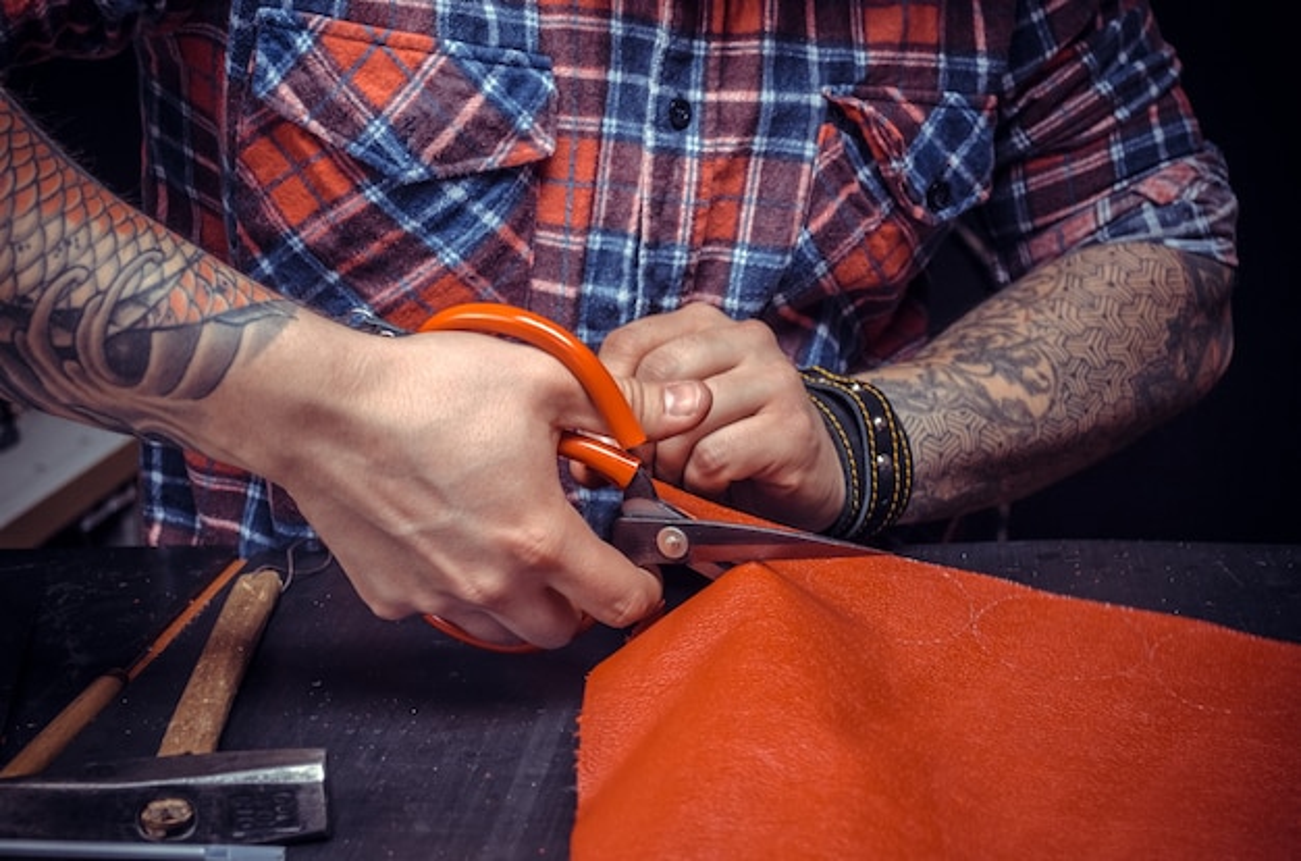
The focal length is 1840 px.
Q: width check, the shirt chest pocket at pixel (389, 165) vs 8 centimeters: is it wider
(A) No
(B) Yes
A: B
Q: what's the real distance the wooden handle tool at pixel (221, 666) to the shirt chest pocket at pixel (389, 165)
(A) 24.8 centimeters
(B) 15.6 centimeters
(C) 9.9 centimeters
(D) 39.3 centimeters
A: A
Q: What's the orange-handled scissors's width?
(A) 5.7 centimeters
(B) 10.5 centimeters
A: B
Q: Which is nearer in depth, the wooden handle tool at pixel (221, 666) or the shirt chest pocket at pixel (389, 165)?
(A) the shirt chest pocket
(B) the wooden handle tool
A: B
